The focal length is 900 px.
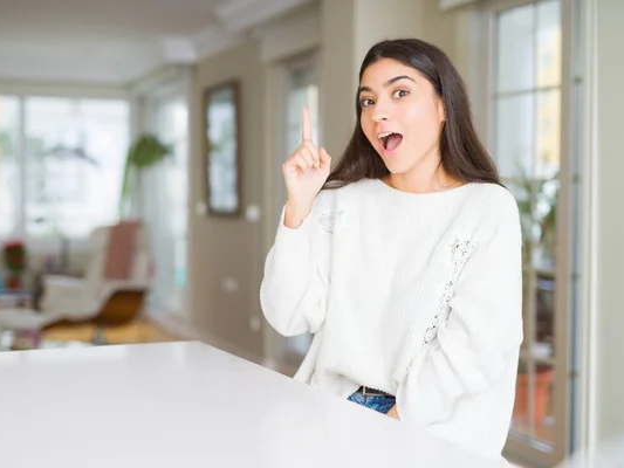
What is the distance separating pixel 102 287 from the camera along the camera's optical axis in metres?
7.16

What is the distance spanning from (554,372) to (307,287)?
219 cm

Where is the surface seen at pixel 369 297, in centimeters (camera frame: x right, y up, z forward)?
(10, -11, 157)

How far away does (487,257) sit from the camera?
1.48m

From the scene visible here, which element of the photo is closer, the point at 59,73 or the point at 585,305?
the point at 585,305

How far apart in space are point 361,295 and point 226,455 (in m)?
0.72

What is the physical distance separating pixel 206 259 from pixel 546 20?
4.25 meters

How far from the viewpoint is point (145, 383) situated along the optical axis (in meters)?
1.24

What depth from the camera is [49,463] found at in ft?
2.87

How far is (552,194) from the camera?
363 cm

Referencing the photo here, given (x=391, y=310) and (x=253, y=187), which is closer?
(x=391, y=310)

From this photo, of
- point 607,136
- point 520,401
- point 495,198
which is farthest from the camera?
point 520,401

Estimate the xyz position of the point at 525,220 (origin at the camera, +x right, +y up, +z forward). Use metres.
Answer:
(0.89, 0.06, 3.75)

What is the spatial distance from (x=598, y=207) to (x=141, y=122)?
272 inches

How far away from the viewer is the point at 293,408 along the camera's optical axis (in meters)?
1.09

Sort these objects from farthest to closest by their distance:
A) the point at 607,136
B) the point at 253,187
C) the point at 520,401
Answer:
the point at 253,187, the point at 520,401, the point at 607,136

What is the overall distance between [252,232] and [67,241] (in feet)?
11.9

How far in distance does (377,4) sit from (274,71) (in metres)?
1.81

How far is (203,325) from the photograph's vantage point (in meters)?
7.45

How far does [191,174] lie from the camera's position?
7542 mm

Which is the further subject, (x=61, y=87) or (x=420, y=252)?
(x=61, y=87)

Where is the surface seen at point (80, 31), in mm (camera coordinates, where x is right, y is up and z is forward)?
(-1874, 1642, 7269)

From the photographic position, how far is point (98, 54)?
8787 mm
